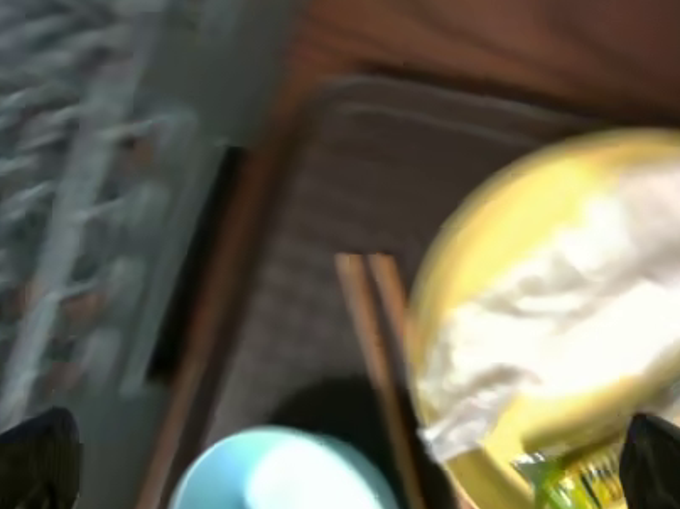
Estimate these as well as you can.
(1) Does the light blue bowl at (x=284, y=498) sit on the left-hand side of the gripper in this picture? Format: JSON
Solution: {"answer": true}
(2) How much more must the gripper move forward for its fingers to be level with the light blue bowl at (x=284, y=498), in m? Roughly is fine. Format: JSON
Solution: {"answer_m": 0.14}
